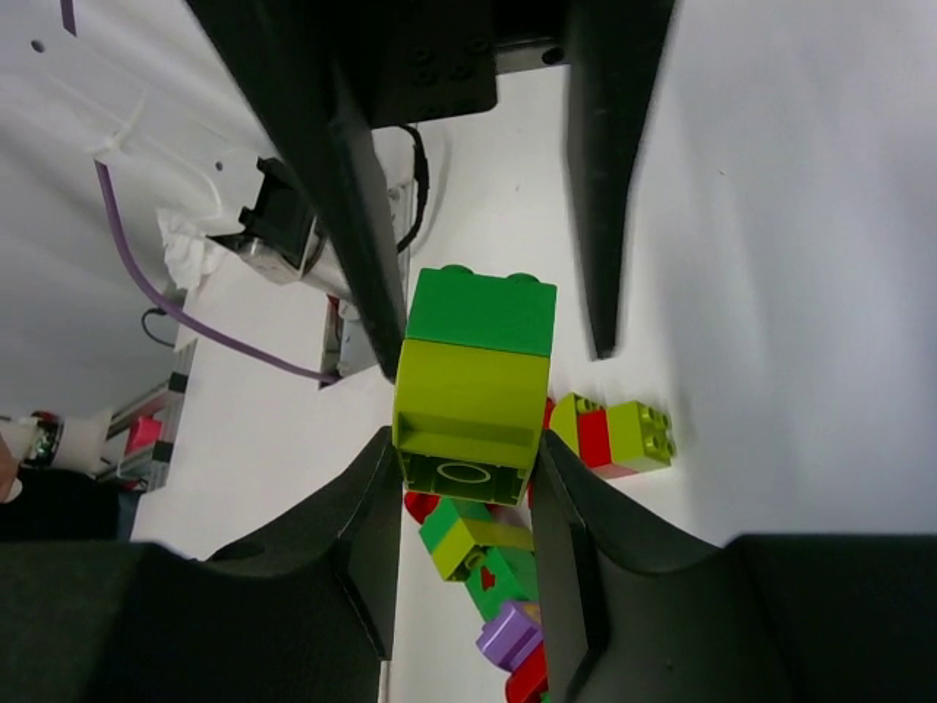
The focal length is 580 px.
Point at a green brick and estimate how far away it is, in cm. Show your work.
Location: (463, 308)
Edge pixels: (413, 299), (554, 318)
Apparent span = √((554 − 413)² + (318 − 299)²) = 142 px
Actual span ≈ 3.1 cm
Depth = focal length × actual span / apparent span = 580 × 3.1 / 142 = 12.7 cm
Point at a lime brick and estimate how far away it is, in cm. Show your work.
Location: (641, 445)
Edge pixels: (636, 401), (645, 471)
Apparent span = √((645 − 636)² + (471 − 401)²) = 71 px
Actual span ≈ 3.9 cm
Depth = focal length × actual span / apparent span = 580 × 3.9 / 71 = 31.9 cm
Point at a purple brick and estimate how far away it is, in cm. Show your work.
Location: (513, 636)
Edge pixels: (496, 618), (532, 650)
Apparent span = √((532 − 496)² + (650 − 618)²) = 48 px
Actual span ≈ 2.3 cm
Depth = focal length × actual span / apparent span = 580 × 2.3 / 48 = 27.8 cm
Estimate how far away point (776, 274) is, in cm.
30.8
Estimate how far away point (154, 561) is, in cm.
3.6
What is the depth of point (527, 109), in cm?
50.7
